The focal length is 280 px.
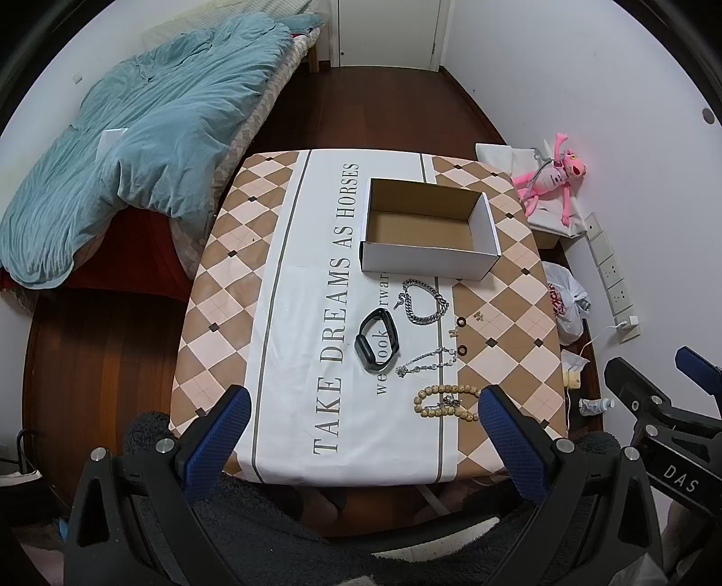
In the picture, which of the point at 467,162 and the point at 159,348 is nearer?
the point at 467,162

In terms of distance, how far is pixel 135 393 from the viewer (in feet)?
2.33

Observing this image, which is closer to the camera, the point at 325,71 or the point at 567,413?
the point at 567,413

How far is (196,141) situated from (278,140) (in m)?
1.00

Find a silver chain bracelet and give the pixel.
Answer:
(424,302)

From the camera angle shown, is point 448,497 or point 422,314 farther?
point 448,497

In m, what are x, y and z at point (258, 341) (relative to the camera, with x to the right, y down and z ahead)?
(-0.137, 0.046, 0.343)

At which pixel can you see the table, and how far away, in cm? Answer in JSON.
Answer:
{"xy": [253, 253], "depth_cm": 39.6}

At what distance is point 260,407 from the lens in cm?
31.0

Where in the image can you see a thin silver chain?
(427, 363)

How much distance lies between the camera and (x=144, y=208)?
37.4 centimetres

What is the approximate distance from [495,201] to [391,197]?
0.22 m

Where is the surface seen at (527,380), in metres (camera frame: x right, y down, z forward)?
(0.230, 0.104, 0.328)

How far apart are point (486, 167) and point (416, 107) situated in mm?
1300

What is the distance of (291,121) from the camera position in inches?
50.31

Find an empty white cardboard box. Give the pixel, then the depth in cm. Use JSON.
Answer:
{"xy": [429, 230], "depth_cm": 41.7}

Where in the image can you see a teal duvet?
(136,135)

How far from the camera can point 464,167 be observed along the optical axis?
492 mm

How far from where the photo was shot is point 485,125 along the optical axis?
1298 millimetres

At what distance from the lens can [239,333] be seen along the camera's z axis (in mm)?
346

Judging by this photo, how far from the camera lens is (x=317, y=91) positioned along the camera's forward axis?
1.47 m

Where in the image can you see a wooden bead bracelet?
[447, 401]

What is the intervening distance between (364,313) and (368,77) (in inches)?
84.72
